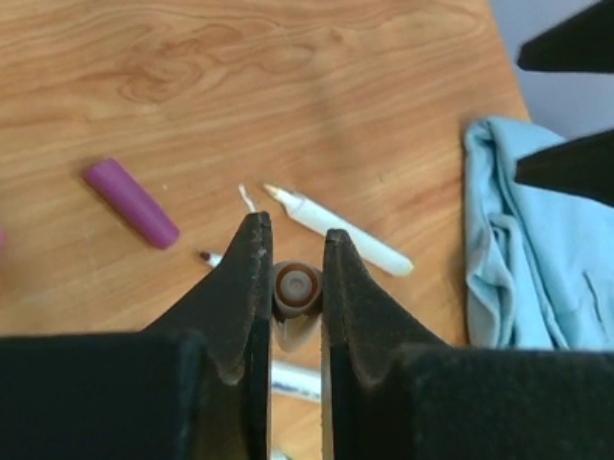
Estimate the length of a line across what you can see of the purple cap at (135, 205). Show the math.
True size ≈ 4.0 cm
Edge pixels: (97, 166), (172, 242)
Size in the image = √((172 − 97)² + (242 − 166)²) = 107 px
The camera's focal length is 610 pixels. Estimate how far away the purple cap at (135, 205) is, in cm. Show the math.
Distance = focal length × true size ÷ size in the image = 610 × 4.0 ÷ 107 = 22.8 cm
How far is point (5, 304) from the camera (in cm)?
18.9
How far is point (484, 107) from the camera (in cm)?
49.7
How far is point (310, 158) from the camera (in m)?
0.317
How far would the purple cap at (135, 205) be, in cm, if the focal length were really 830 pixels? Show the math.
Distance = focal length × true size ÷ size in the image = 830 × 4.0 ÷ 107 = 31.0 cm
